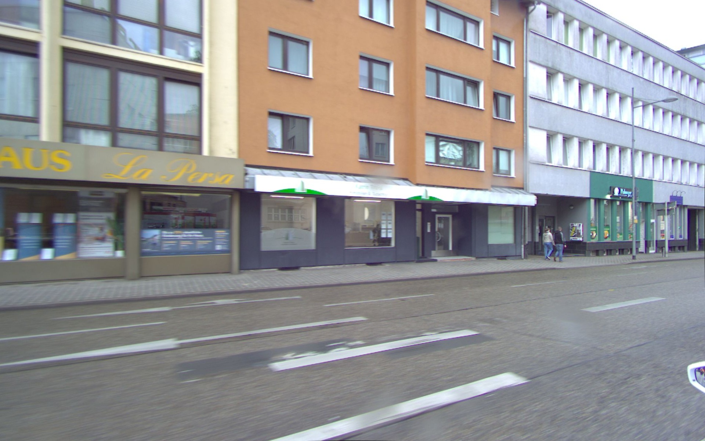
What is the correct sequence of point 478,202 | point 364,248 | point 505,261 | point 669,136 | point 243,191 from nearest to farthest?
point 243,191 → point 364,248 → point 505,261 → point 478,202 → point 669,136

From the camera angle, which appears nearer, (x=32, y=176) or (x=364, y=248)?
(x=32, y=176)

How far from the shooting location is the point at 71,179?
9826 mm

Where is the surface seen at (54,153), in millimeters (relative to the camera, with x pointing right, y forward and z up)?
(-7532, 9073, 1684)

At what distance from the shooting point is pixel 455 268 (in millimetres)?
14084

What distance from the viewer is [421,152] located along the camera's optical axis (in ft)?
49.6

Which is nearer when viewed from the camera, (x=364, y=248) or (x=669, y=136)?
(x=364, y=248)

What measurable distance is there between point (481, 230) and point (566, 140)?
29.8 ft

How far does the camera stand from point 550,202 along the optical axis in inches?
931

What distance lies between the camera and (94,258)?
10.2m

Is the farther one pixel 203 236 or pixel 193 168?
pixel 203 236

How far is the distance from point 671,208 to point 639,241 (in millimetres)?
5234

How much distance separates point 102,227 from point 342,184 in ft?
24.7

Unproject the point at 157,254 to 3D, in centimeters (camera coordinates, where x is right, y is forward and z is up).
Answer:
(-599, 1096, -91)

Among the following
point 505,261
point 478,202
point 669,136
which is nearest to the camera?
point 505,261

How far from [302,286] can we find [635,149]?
26.8 metres

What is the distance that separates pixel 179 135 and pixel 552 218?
22.5 m

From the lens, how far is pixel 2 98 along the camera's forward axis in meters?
9.53

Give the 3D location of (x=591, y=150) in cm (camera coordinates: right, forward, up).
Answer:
(1535, 2349, 455)

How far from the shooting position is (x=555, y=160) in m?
20.7

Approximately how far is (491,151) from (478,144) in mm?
2036

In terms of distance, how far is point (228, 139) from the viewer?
39.2 ft

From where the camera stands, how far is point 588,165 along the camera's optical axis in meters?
22.3
